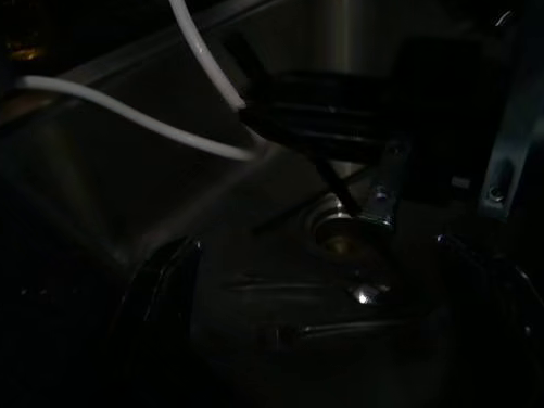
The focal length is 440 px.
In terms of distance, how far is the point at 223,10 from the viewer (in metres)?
0.491

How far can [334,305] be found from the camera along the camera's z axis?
0.433 metres

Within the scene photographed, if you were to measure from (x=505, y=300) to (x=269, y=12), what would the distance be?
1.689 feet

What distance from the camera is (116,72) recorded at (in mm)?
413

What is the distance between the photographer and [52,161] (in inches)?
14.75

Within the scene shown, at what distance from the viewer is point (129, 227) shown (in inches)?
18.33

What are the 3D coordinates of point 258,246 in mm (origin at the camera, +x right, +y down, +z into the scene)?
(-14, 48, 498)

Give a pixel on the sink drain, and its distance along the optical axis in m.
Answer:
[338,231], 0.503 m

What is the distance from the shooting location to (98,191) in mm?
419

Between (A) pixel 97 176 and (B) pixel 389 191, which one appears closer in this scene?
(B) pixel 389 191

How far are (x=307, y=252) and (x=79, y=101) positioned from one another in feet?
0.894

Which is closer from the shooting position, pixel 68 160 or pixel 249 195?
pixel 68 160

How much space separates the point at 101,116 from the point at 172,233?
158mm

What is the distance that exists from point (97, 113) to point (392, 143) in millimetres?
314

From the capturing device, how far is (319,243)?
494 millimetres

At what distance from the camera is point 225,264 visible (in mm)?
483

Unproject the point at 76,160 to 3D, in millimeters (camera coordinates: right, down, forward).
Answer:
(-173, -39, 392)

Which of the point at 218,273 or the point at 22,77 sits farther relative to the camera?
the point at 218,273
